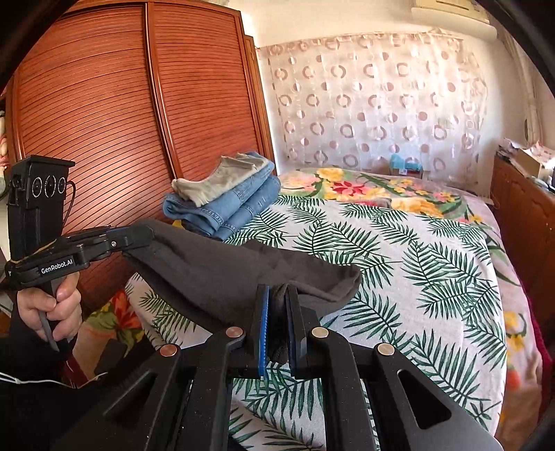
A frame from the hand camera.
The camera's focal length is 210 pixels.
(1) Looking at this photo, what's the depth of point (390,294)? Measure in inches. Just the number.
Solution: 11.1
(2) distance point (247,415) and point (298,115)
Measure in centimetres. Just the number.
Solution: 238.8
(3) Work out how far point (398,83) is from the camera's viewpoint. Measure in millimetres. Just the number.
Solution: 1336
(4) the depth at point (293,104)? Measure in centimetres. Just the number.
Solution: 198.1
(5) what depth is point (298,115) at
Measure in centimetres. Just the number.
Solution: 202.9
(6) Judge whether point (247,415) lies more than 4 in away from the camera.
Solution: Yes
